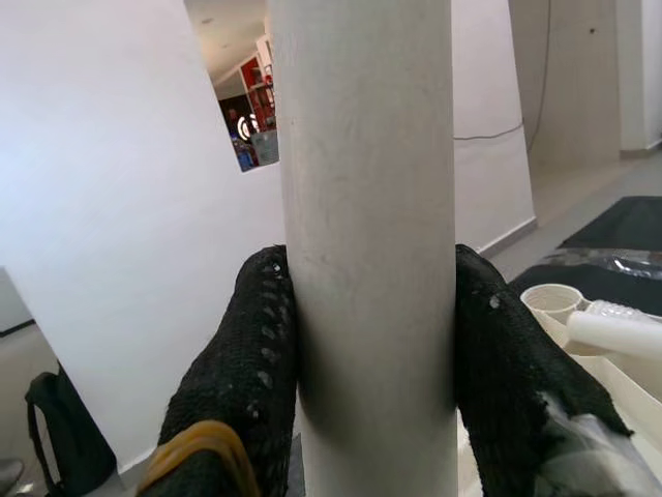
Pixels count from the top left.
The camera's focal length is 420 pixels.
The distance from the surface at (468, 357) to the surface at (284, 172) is 0.047 m.
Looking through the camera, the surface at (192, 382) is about 0.061 m away.
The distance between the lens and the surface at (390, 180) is 0.068 m.
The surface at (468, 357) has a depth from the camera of 0.074 m.
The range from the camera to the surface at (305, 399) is 0.082 m.
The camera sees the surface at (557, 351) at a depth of 0.064 m.
